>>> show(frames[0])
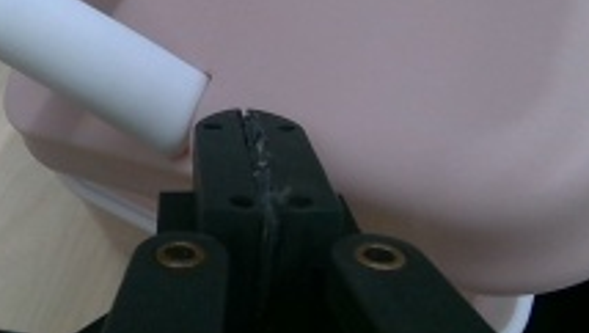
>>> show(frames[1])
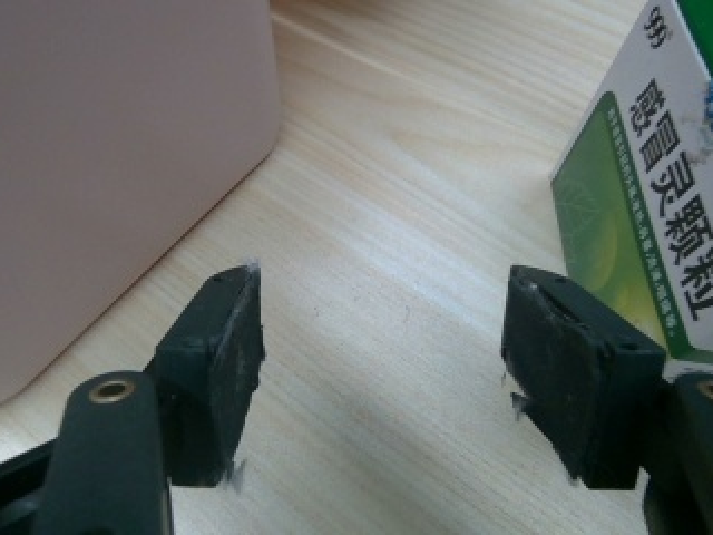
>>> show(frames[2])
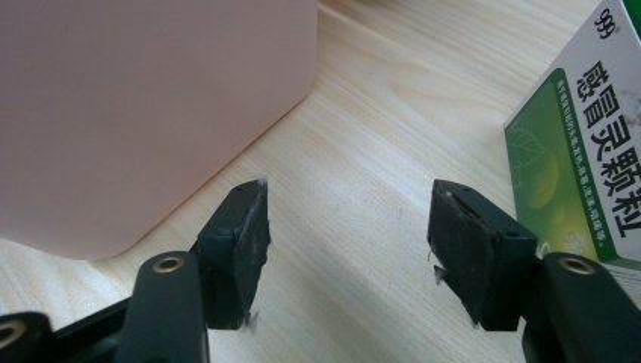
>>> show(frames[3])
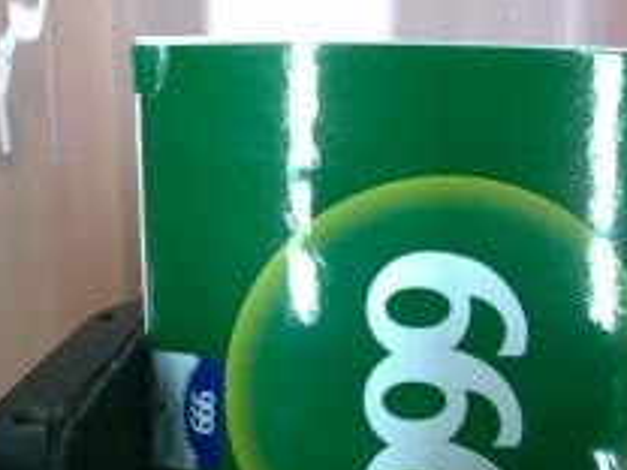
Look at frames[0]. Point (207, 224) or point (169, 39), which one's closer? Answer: Point (207, 224) is closer to the camera.
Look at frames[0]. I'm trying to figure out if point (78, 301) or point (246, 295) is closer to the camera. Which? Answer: That would be point (246, 295).
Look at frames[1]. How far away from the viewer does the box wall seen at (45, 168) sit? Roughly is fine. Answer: Around 4 inches.
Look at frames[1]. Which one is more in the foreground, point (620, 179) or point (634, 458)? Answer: Going with point (634, 458).
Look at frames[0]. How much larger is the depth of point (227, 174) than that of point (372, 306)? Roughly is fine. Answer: 1 inch.
